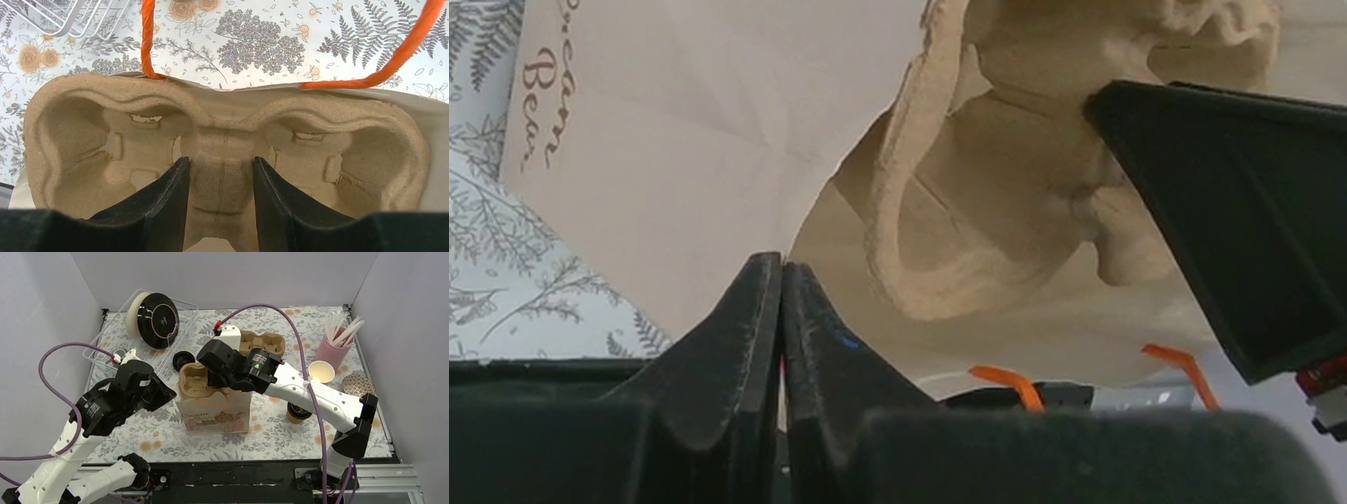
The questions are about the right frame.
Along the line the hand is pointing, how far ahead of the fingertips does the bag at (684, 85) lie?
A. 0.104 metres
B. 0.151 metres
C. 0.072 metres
C.
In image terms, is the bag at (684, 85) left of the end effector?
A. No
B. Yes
B.
